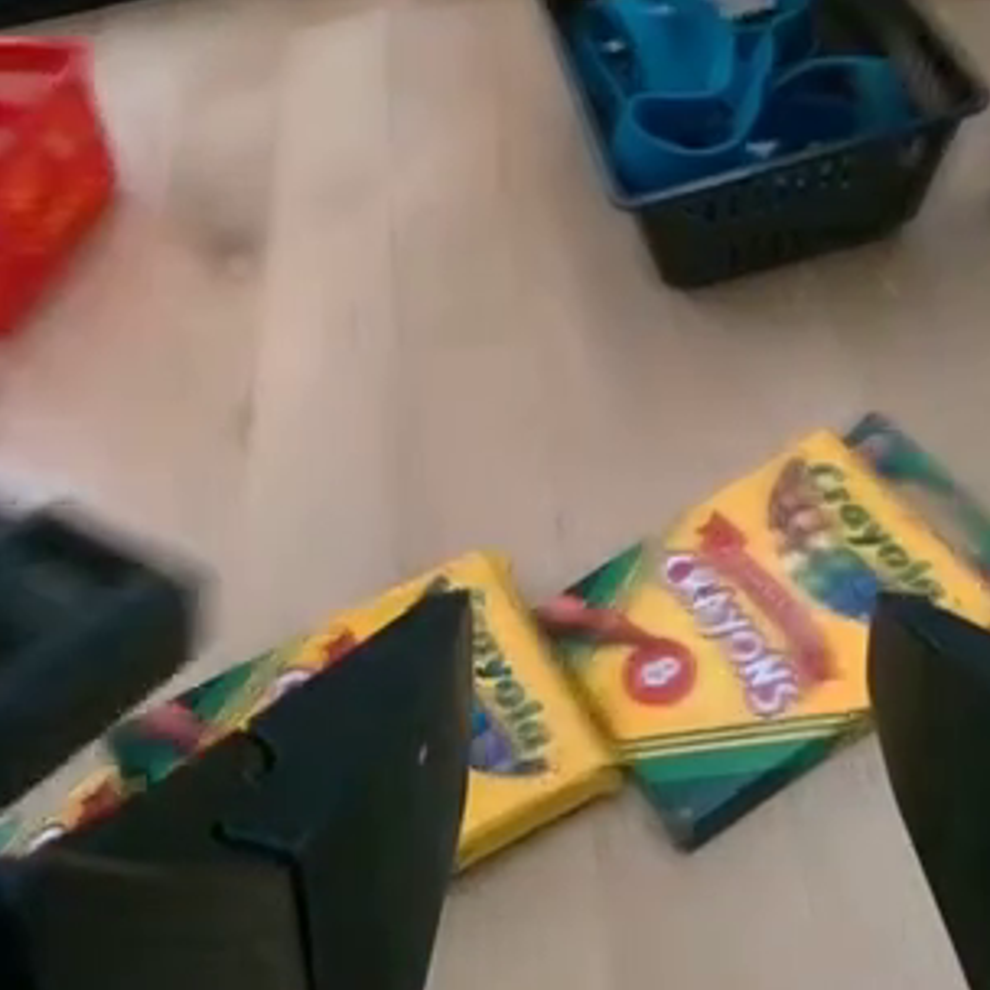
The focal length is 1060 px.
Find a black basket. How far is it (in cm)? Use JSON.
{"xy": [825, 200], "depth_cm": 32.1}
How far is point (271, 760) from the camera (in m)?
0.07
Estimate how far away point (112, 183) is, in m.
0.42
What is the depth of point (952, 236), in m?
0.34
